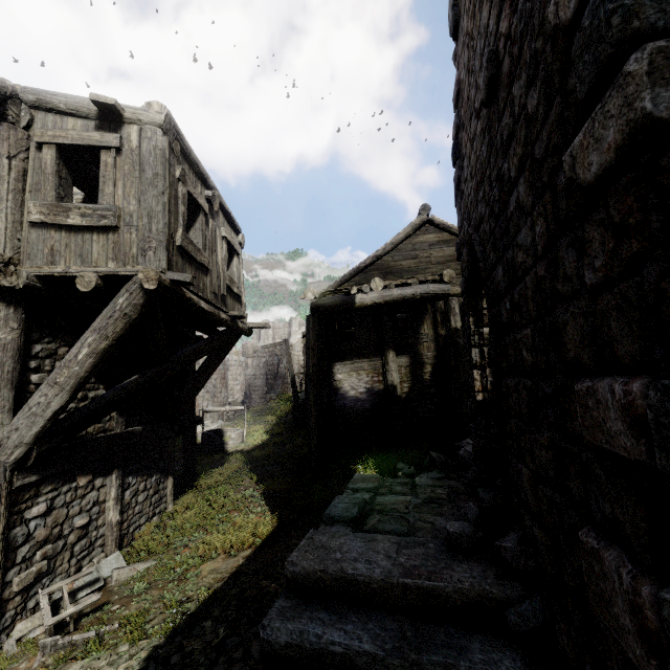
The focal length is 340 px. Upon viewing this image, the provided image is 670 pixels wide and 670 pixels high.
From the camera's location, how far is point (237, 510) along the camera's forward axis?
8.41 metres

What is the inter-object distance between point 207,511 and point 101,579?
2768 millimetres

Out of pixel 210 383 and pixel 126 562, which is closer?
pixel 126 562

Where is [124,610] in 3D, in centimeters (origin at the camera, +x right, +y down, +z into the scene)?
(-317, 414, 503)

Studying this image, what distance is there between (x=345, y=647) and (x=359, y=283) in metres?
11.5

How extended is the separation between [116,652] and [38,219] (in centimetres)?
610

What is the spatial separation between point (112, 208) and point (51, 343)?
2568 mm

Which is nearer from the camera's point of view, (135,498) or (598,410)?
(598,410)

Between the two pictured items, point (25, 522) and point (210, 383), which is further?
point (210, 383)

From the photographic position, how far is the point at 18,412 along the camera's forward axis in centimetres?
480

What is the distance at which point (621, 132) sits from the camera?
1.34 metres

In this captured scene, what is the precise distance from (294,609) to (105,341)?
421 cm

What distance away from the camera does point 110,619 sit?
4957mm

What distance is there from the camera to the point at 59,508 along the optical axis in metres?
5.58

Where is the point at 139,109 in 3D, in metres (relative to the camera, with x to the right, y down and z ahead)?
(-3.15, -3.64, 5.40)

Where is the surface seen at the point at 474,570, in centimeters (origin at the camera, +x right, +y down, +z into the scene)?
(134, 225, 321)

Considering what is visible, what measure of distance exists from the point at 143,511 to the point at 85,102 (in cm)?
833

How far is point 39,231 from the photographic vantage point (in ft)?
16.8

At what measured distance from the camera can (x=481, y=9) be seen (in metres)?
3.91

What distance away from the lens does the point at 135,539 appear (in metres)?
7.58

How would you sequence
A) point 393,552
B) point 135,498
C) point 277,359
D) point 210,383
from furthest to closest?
point 277,359 → point 210,383 → point 135,498 → point 393,552

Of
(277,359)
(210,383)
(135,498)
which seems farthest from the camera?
(277,359)

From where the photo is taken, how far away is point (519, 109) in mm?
2713
